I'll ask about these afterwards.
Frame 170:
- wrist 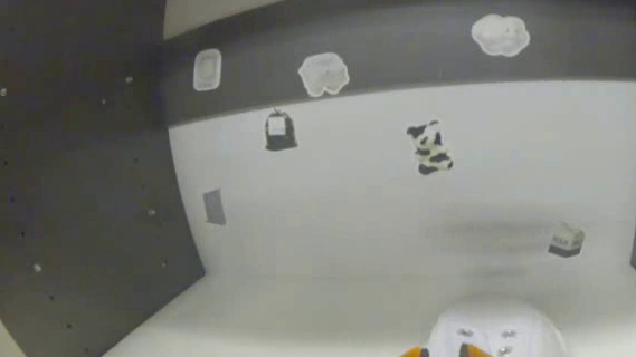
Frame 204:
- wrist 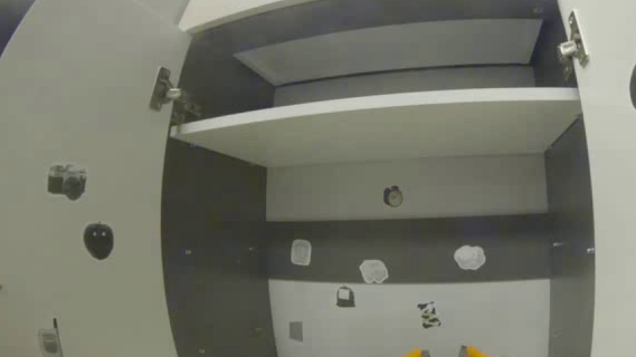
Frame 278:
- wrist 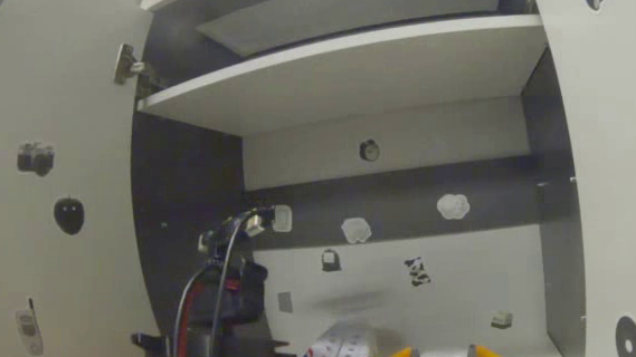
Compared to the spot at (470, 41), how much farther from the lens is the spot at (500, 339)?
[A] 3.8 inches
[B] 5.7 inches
B
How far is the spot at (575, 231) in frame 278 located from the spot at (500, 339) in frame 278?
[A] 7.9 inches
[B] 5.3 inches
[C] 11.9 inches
C
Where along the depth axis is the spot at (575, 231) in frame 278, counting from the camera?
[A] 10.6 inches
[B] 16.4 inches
A
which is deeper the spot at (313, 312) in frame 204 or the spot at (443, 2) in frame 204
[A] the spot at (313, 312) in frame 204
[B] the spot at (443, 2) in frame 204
A
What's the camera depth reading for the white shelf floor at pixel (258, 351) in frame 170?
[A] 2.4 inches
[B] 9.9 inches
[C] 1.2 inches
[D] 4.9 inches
B
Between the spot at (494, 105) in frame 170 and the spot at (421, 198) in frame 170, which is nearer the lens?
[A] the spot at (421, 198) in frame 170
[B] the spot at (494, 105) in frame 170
B
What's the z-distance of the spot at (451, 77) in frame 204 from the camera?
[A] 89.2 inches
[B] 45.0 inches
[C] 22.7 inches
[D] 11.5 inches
C
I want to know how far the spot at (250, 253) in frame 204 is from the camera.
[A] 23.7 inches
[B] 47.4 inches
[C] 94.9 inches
A
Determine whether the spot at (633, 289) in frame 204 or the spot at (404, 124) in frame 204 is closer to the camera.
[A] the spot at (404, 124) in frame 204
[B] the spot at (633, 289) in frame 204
B
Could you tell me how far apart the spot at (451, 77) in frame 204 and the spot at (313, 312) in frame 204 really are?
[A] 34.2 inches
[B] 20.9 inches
B
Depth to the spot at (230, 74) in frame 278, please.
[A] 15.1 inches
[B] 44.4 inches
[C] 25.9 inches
A
